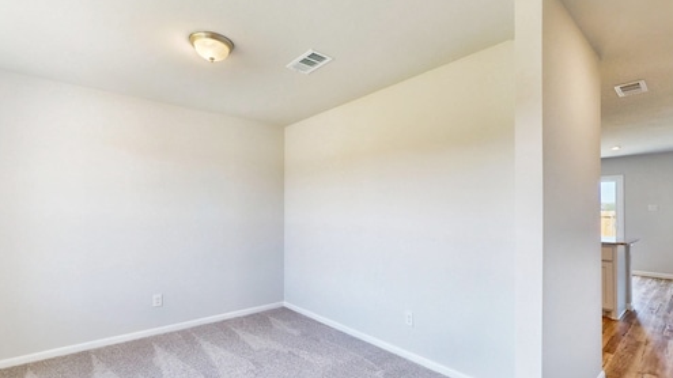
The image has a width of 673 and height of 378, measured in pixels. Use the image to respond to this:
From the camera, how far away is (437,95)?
8.98ft

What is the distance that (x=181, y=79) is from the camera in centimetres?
304

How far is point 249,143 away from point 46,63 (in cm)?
196

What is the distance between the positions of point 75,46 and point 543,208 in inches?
123

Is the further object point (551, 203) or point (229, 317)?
point (229, 317)

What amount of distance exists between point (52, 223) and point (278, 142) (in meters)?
2.47

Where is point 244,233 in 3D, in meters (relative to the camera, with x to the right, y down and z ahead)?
(-1.12, 0.55, 4.11)

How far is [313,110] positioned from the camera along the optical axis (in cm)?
388

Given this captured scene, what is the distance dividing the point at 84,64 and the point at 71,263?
171 cm

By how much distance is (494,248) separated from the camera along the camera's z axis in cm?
230

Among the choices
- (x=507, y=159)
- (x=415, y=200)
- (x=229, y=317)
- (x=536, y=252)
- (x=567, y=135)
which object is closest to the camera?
(x=536, y=252)

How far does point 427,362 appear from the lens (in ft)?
8.71

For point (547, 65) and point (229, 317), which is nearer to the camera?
point (547, 65)

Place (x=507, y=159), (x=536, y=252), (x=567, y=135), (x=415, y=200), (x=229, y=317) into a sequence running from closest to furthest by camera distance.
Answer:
(x=536, y=252)
(x=567, y=135)
(x=507, y=159)
(x=415, y=200)
(x=229, y=317)

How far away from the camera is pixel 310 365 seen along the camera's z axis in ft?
8.86

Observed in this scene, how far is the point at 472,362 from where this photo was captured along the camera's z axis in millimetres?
2385

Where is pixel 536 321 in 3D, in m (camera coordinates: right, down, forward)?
(0.96, 0.64, 1.56)

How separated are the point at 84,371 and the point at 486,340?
308 cm

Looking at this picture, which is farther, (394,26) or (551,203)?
(394,26)

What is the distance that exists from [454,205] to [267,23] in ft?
5.89

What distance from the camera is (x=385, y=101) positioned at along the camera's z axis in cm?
320

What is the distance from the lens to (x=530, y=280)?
5.21 ft

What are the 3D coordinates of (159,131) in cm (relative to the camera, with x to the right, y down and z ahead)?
(-183, -59, 359)
